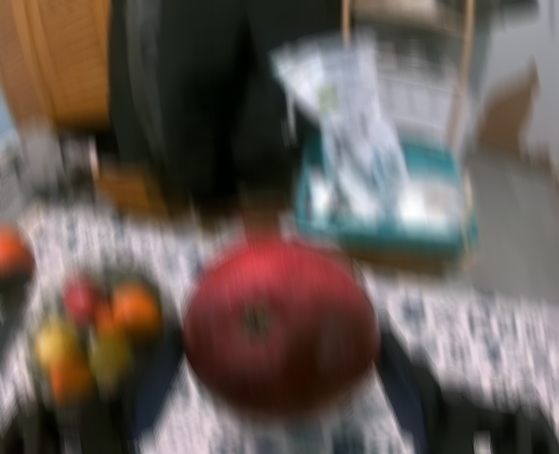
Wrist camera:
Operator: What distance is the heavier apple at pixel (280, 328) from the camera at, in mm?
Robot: 81
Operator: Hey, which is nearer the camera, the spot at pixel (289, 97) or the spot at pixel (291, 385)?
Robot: spot at pixel (291, 385)
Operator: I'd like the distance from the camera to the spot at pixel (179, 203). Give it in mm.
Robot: 965
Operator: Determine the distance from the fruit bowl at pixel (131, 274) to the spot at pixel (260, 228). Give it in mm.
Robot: 403
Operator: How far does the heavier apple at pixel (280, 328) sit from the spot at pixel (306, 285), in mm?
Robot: 15
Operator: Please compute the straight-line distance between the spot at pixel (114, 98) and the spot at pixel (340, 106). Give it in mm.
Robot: 512
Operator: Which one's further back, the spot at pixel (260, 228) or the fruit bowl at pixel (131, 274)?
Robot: spot at pixel (260, 228)
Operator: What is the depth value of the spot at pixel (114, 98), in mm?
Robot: 584
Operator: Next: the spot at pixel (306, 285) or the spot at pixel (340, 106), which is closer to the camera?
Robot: spot at pixel (306, 285)
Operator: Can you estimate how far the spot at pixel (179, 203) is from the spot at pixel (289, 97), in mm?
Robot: 617
